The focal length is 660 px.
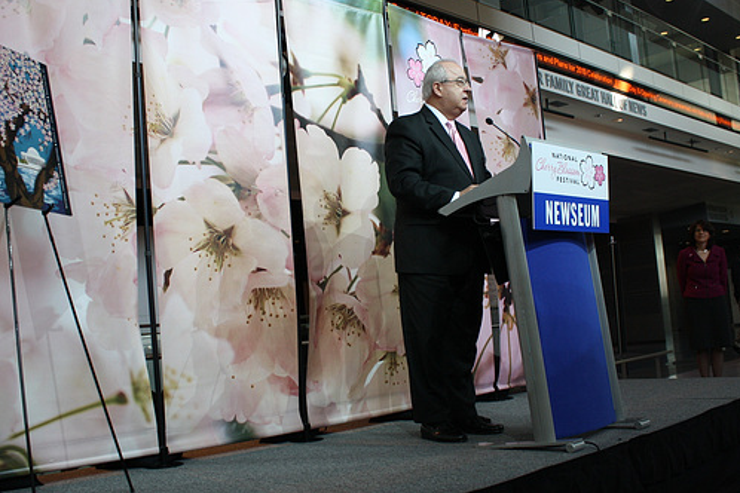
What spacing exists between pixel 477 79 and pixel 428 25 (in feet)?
1.65

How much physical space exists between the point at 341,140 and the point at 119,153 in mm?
1159

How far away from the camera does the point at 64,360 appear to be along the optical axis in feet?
7.72

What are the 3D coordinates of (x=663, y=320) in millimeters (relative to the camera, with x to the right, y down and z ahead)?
(6922, 1737, 15647)

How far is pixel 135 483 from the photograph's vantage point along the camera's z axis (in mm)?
2152

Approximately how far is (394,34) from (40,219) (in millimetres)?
2258

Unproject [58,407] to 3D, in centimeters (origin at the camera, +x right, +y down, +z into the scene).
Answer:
(-111, 57, 231)

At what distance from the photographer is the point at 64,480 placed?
2.32m

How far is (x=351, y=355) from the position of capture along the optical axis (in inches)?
127

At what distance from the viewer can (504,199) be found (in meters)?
2.14

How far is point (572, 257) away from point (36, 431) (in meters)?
1.95

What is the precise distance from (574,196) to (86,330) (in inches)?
71.7

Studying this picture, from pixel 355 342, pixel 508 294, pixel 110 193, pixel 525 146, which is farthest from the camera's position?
pixel 508 294

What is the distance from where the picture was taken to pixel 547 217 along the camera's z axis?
2116 millimetres

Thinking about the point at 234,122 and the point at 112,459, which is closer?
the point at 112,459

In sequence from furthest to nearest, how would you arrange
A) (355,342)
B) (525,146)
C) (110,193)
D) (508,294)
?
(508,294) > (355,342) > (110,193) > (525,146)

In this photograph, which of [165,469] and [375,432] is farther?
[375,432]

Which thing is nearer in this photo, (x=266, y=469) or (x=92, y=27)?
(x=266, y=469)

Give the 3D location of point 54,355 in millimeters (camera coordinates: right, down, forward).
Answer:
(-1131, 391, 2330)

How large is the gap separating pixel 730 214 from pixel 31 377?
16998 mm

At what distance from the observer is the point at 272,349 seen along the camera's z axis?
289cm

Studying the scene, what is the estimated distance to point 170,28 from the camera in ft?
9.36

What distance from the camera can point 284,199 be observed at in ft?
10.0
